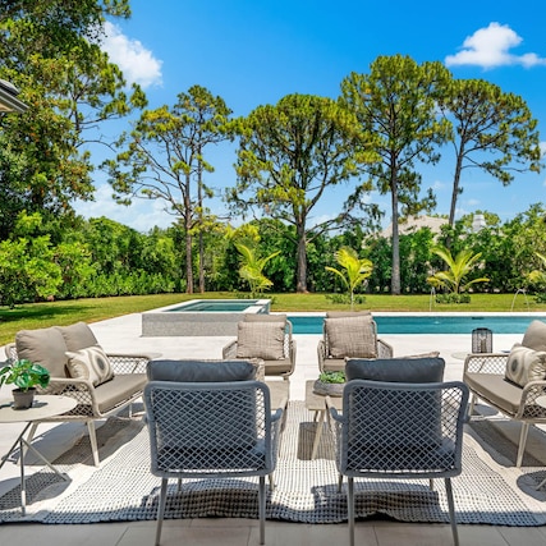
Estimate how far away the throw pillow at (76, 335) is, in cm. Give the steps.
Edge pixels: (55, 327), (98, 346)
Real size ≈ 40.8 cm
Size in the image = √((98 - 55)² + (346 - 327)²) = 47 px
Focal length ≈ 500 px
Distance = focal length × real size / size in the image = 500 × 40.8 / 47 = 434.0 cm
